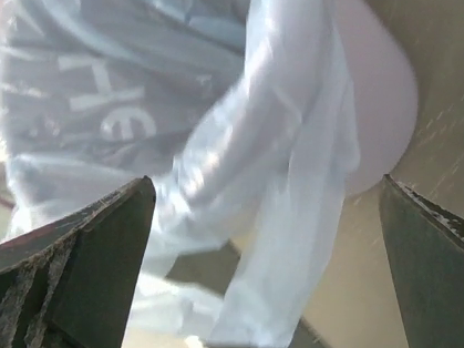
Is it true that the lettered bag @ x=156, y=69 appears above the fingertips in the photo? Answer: Yes.
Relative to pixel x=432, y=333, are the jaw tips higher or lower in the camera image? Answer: Higher.
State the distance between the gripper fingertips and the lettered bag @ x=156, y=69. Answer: 22.0 cm.
